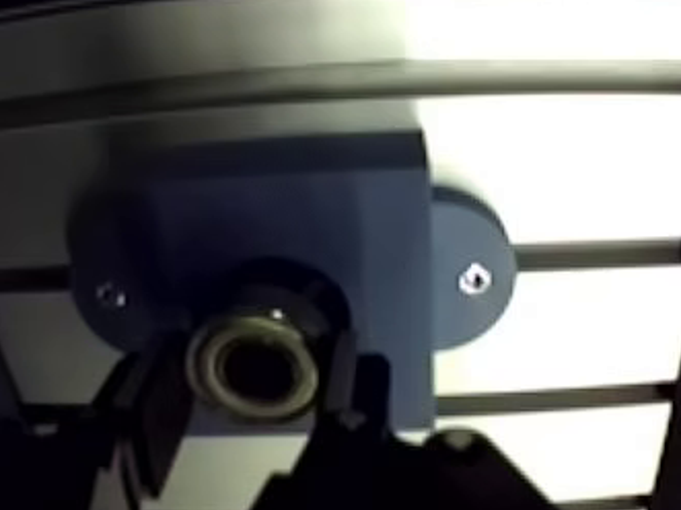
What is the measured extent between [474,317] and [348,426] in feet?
0.27

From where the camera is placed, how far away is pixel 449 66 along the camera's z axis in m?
0.19

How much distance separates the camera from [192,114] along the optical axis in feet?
0.63

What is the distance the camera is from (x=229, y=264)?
7.18 inches

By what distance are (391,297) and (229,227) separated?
0.135ft

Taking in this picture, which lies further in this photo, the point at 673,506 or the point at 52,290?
the point at 673,506

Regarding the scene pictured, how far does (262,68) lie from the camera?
18.8 cm

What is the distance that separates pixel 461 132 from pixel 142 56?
81 millimetres

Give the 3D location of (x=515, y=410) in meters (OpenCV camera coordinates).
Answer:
(0.053, 0.047, 0.234)

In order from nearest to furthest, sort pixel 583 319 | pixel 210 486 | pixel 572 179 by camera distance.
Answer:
pixel 572 179, pixel 583 319, pixel 210 486

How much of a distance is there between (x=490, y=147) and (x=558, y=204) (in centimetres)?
2.4

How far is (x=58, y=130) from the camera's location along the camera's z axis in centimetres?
19.5

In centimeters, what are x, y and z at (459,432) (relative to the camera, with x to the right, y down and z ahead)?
(1.9, 2.9, 12.4)

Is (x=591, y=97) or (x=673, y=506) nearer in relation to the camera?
(x=591, y=97)

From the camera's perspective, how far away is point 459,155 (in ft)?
0.63

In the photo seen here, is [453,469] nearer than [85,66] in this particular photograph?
Yes

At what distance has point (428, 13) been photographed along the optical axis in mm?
177

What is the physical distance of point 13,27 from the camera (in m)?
0.18

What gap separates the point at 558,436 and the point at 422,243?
9.8 cm

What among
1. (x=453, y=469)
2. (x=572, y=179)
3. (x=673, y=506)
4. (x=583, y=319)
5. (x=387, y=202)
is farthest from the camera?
(x=673, y=506)

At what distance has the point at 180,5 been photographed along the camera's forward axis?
17.9cm

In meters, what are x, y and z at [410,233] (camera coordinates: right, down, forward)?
(0.016, -0.005, 0.177)
